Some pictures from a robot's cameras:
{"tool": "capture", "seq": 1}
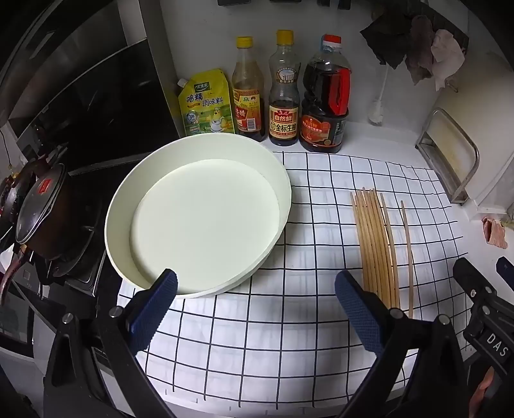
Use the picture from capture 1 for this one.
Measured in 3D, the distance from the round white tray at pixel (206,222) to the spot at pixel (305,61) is 371mm.
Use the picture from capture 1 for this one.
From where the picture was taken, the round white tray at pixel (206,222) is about 300mm away.
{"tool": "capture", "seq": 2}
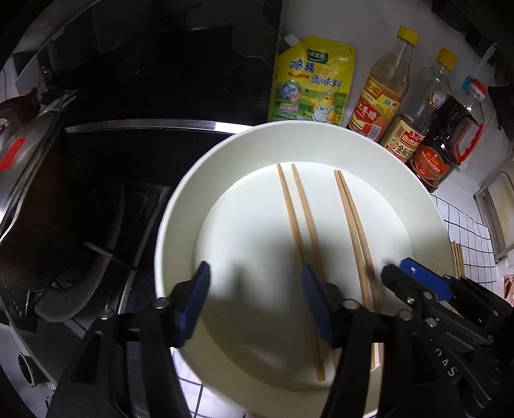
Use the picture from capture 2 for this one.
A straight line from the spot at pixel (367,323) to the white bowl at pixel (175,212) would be 140mm long.
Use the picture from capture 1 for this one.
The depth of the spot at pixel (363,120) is 414mm.
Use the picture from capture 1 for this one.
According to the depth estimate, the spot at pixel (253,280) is 270mm from the camera.
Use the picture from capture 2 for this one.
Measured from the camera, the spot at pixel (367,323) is 61mm away.
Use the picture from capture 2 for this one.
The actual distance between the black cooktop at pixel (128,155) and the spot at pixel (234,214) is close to 232mm.
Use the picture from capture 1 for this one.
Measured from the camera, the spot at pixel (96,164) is 469mm away.
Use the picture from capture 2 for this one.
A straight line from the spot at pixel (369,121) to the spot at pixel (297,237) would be 223mm long.
